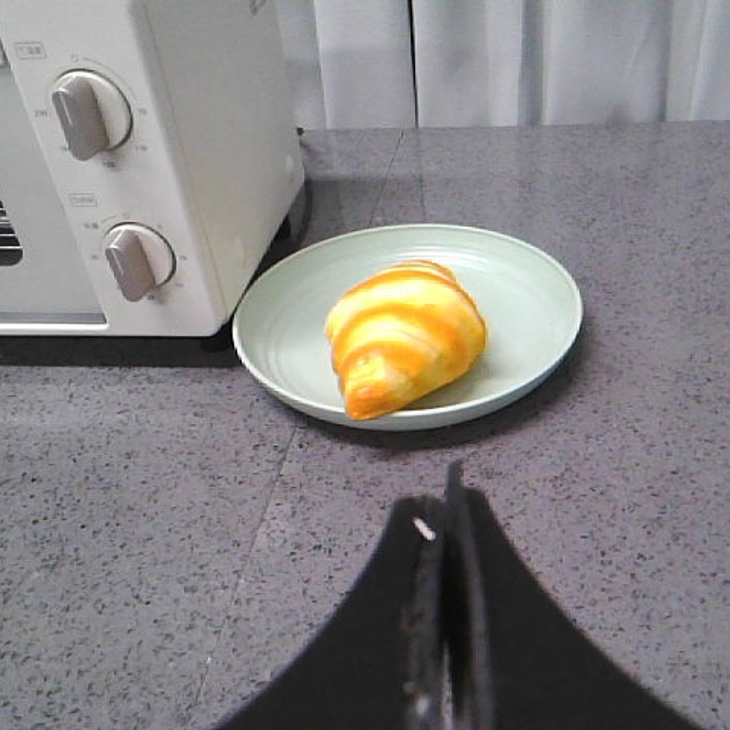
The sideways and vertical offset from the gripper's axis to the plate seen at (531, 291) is 5.8 centimeters to the right and 5.6 centimeters down.
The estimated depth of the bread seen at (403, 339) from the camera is 34.9 centimeters.
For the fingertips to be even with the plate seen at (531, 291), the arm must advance 34.0 centimeters.
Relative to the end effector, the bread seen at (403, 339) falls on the left.
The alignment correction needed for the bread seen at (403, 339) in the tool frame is 1.6 centimeters to the left and 4.8 centimeters down.
